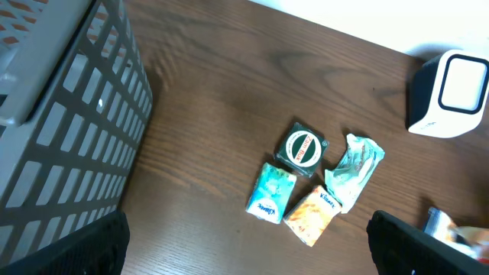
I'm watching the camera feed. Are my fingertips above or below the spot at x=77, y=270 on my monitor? above
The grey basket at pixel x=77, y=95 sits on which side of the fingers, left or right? left
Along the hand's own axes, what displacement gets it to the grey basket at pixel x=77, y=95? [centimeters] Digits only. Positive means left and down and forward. [11.1, -2.6, 8.7]
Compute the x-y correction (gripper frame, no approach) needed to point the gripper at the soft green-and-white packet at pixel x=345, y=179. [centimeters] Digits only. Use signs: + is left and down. [-14.5, 14.3]
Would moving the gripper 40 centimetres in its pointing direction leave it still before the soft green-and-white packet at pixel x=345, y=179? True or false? false
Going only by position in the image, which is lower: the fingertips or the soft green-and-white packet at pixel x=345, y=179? the fingertips
